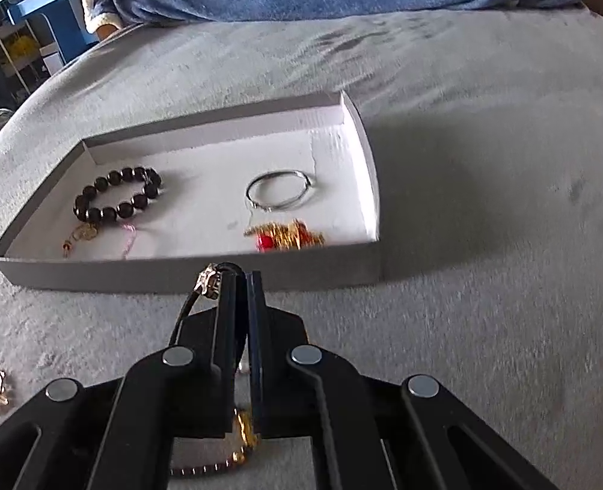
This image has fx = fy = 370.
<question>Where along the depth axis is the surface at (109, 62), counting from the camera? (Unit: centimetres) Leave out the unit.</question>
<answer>64.6</answer>
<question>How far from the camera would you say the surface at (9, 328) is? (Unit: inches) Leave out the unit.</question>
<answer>8.5</answer>
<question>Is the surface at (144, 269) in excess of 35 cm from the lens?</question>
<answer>nope</answer>
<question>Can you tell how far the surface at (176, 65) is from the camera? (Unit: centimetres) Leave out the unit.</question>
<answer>56.3</answer>
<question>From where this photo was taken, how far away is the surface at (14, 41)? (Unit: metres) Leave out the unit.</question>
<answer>1.403</answer>
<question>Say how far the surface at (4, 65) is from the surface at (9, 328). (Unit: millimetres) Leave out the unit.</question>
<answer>2140</answer>
